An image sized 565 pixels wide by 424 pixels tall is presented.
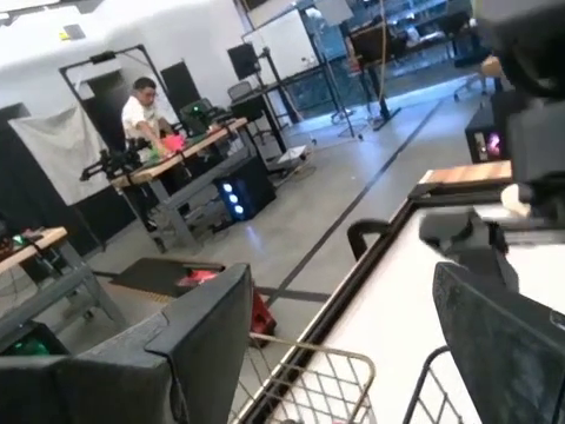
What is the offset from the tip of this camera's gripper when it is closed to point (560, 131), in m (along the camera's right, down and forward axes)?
(0.121, -0.060, 0.071)

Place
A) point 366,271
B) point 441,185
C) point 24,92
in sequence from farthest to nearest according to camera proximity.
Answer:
point 24,92 > point 441,185 > point 366,271

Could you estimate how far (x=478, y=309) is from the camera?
0.079 meters

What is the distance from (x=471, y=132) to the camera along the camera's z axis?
6.398ft

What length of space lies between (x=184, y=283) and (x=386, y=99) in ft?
11.416

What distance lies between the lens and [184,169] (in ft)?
11.346

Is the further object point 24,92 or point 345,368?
point 24,92

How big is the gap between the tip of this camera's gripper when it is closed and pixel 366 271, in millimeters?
570

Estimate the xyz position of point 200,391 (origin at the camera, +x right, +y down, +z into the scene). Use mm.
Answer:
(-15, 33, 70)

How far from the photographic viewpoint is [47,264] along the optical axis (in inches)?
103.56

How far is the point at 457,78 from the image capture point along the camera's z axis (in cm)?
405.6

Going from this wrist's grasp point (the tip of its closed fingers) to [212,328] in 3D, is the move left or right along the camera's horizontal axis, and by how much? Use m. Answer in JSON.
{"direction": "left", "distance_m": 0.031}

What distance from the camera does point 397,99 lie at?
4465 millimetres

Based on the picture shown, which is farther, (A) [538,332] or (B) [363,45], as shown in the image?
(B) [363,45]

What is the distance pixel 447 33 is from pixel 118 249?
13.641 ft

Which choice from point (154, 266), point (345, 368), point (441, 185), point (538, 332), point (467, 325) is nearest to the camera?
point (538, 332)

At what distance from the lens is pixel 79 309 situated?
305.7cm

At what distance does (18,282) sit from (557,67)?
442.9cm

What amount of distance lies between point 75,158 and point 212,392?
4.623 meters

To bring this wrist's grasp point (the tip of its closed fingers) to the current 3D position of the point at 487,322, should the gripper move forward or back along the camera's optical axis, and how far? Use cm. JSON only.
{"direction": "back", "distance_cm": 3.3}

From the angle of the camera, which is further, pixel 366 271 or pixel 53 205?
pixel 53 205

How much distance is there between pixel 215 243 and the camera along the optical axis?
3366 millimetres

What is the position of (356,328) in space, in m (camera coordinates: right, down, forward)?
(0.109, 0.170, 0.552)

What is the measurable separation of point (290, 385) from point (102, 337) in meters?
2.686

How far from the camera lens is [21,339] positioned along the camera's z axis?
223.1 cm

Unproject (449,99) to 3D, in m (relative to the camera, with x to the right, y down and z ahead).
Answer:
(1.862, -1.255, 4.133)

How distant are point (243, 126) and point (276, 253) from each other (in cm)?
152.7
